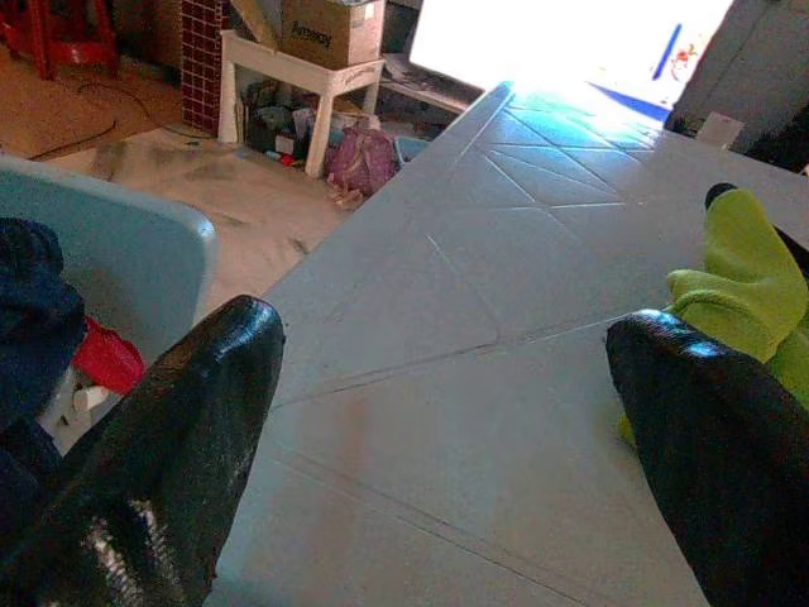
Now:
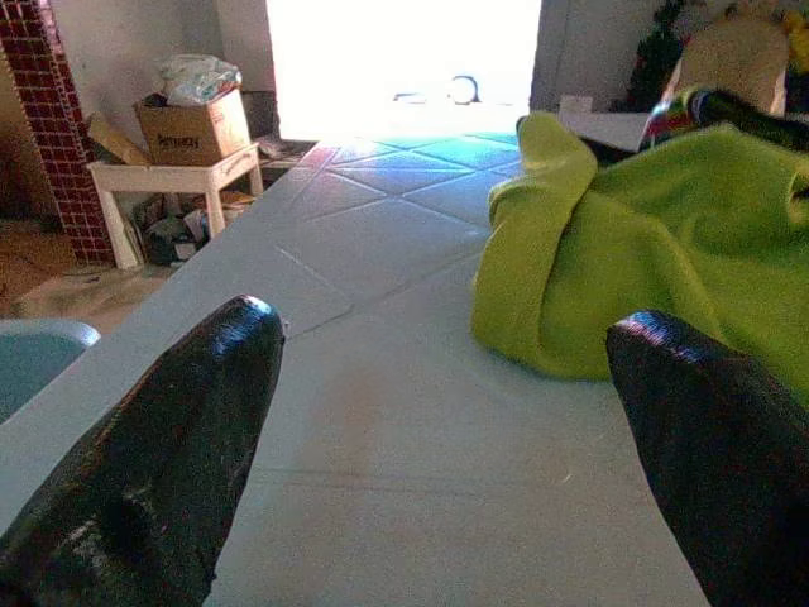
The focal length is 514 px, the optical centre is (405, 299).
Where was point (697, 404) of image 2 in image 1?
on the gripper
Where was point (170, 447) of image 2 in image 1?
on the gripper
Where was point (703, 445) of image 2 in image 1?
on the gripper
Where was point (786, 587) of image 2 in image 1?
on the gripper
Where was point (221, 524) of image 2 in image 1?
on the gripper
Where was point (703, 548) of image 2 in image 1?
on the gripper
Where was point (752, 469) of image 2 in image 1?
on the gripper
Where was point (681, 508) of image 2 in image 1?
on the gripper
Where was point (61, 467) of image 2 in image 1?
on the gripper
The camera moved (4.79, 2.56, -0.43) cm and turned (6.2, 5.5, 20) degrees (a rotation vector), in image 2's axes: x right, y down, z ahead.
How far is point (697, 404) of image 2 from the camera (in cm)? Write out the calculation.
Match in image 1: it moves with the camera, so can't triangulate
Estimated depth ~ 7.5 cm
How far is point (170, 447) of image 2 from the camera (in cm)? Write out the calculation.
Match in image 1: it moves with the camera, so can't triangulate
Estimated depth ~ 6.2 cm
